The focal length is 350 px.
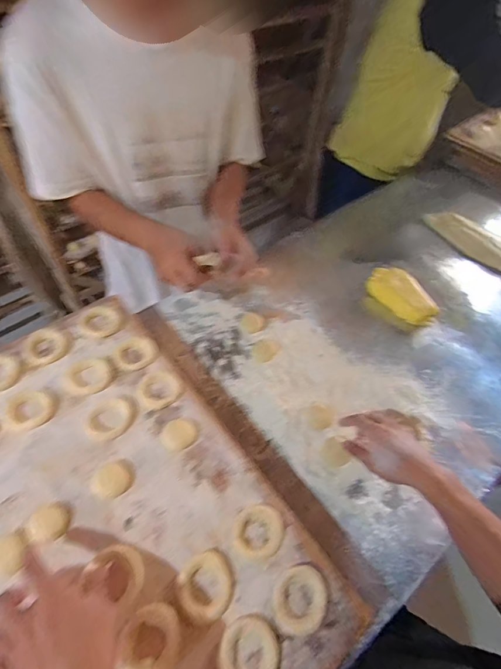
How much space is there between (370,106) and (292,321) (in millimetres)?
710

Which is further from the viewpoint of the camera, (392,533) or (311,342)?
(311,342)

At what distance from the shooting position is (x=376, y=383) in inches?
25.96

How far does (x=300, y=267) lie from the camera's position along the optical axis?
120.1 cm

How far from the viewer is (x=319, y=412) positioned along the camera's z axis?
2.015 feet

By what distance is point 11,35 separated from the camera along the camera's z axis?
0.518m

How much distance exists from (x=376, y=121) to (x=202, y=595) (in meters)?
1.168

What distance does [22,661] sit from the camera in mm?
310

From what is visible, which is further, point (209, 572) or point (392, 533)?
point (392, 533)

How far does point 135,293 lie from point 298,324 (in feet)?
1.457

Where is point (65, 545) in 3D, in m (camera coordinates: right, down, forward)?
(-0.220, 0.250, 0.421)

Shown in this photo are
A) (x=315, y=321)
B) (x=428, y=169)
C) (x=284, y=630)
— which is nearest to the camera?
(x=284, y=630)

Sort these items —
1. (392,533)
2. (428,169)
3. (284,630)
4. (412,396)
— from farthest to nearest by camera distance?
(428,169) → (412,396) → (392,533) → (284,630)

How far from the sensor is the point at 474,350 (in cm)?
71.9

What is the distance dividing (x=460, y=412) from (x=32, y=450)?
69.9 centimetres

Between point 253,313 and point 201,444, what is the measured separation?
0.307m

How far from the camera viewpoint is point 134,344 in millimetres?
591

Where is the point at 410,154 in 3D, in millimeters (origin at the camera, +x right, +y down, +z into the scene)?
(483, -543, 1068)

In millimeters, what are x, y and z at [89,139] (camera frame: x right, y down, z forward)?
(-290, -350, 638)

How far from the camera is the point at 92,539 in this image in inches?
16.94

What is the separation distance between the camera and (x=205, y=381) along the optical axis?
2.089 feet

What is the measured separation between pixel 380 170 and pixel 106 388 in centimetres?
103.5

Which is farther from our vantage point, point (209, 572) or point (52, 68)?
point (52, 68)
